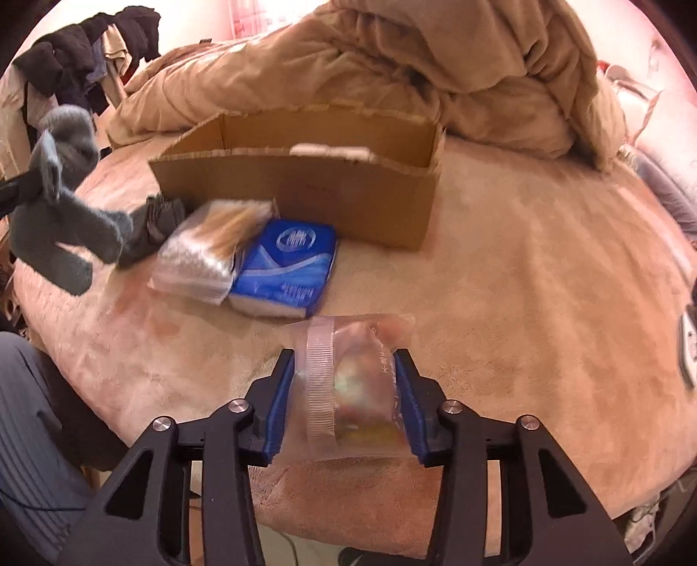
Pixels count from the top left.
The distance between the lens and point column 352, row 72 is 12.3 inches.
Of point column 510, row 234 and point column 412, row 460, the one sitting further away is point column 510, row 234.
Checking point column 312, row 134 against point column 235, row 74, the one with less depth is point column 312, row 134.
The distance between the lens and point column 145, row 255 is 7.8 inches.
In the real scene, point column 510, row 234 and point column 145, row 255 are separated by 13.1 inches, point to point.
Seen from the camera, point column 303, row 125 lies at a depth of 9.7 inches.
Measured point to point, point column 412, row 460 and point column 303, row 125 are 11.8 inches apart.
